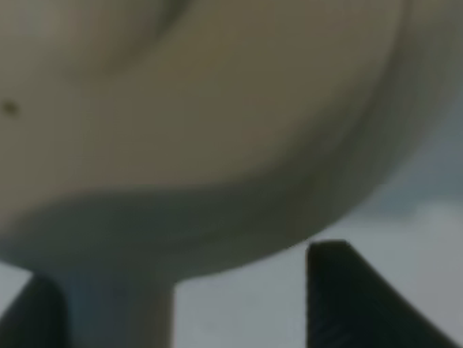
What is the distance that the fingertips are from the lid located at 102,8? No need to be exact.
About 5 cm.

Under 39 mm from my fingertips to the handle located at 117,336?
Yes.

